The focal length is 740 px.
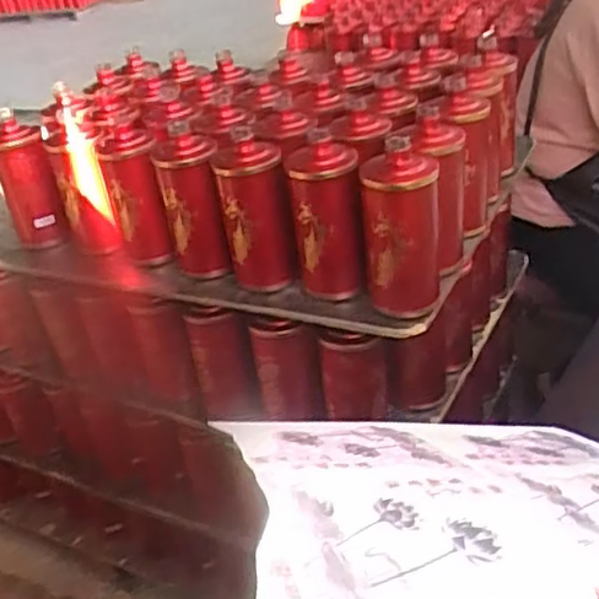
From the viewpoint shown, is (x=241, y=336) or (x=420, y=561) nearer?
(x=420, y=561)

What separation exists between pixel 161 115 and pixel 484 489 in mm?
869

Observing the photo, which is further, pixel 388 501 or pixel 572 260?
pixel 572 260

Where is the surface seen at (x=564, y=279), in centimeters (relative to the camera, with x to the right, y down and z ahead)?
(51.5, -3.9, 143.4)

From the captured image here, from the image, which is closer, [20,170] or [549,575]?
[549,575]

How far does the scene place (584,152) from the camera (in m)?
1.391

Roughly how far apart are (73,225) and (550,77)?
931mm

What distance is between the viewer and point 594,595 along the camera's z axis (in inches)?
11.24

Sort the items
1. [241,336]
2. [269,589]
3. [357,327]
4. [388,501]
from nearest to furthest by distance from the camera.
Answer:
1. [269,589]
2. [388,501]
3. [357,327]
4. [241,336]

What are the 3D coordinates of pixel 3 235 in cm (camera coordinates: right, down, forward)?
(-51.0, -11.1, 126.8)

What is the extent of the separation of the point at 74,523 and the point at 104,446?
34.0cm

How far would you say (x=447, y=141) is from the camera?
2.803 feet

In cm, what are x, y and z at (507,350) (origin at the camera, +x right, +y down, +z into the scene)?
(41.3, 10.1, 145.9)

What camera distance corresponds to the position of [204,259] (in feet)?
3.435

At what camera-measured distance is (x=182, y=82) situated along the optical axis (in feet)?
4.117

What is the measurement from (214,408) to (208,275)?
0.243m

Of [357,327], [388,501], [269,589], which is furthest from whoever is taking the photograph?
[357,327]

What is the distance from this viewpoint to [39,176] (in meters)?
1.120

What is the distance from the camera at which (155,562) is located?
1.474 meters

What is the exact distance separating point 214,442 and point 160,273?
302 millimetres

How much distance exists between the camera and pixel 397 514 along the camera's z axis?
318 mm

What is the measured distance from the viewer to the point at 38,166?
110.4 cm

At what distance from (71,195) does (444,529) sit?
94.4 centimetres
